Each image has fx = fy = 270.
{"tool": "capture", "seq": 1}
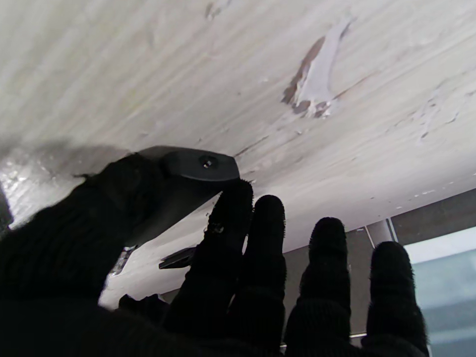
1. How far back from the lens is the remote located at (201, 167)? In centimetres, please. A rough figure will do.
Approximately 11 centimeters
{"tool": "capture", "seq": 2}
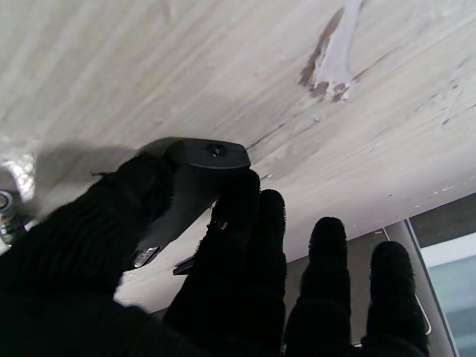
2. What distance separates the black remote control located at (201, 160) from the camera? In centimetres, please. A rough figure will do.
Approximately 10 centimeters
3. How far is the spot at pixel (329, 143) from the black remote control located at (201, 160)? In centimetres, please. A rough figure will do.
Approximately 7 centimeters
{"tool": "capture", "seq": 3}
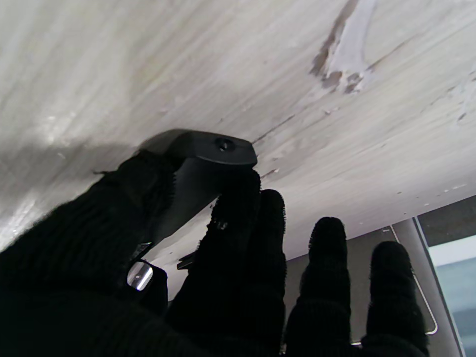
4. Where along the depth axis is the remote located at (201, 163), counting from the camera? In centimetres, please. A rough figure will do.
Approximately 10 centimeters
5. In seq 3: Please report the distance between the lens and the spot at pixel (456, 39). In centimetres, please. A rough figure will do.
Approximately 9 centimeters
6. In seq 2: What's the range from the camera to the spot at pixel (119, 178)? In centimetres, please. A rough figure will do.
Approximately 7 centimeters
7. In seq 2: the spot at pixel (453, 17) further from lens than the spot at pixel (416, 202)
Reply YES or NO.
NO
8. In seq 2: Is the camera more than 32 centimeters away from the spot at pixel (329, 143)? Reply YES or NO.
NO
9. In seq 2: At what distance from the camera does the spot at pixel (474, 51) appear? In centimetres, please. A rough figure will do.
Approximately 11 centimeters
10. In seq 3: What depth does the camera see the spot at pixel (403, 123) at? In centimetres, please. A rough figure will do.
Approximately 14 centimeters
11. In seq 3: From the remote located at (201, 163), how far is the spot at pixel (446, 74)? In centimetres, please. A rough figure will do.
Approximately 11 centimeters
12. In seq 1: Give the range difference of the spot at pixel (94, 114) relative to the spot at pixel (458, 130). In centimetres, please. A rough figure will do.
Approximately -8 centimeters
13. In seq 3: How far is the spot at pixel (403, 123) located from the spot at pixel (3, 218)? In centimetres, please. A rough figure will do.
Approximately 20 centimeters
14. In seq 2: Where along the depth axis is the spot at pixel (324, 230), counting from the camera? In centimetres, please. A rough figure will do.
Approximately 14 centimeters
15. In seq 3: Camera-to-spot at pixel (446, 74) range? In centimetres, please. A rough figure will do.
Approximately 11 centimeters
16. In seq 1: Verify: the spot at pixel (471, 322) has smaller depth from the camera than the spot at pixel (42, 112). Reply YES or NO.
NO
